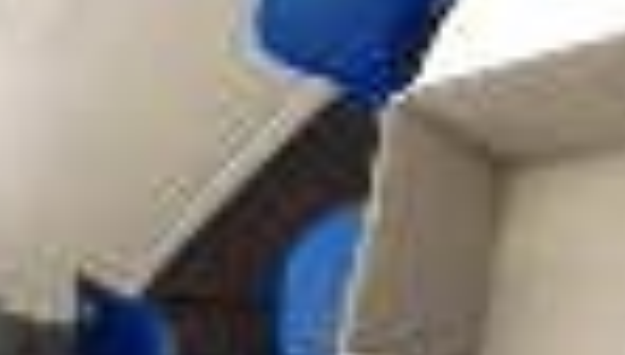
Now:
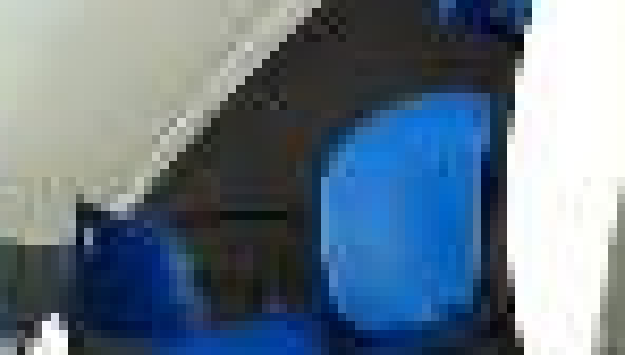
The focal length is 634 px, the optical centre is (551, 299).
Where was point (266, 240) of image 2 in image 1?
[238, 325]
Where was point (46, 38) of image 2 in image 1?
[65, 125]
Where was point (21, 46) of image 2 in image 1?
[41, 130]
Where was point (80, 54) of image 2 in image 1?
[94, 143]
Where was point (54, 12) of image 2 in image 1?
[74, 103]
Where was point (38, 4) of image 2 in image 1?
[59, 94]
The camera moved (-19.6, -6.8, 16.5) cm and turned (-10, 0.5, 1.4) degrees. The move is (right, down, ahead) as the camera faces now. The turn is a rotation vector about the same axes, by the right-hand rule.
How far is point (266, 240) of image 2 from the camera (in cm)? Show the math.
Same point in image 1: (238, 325)
Lens distortion: too large to triangulate
Depth by eye ≈ 256.3 cm
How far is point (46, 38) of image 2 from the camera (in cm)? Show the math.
Same point in image 1: (65, 125)
Lens distortion: too large to triangulate
Depth by eye ≈ 209.0 cm
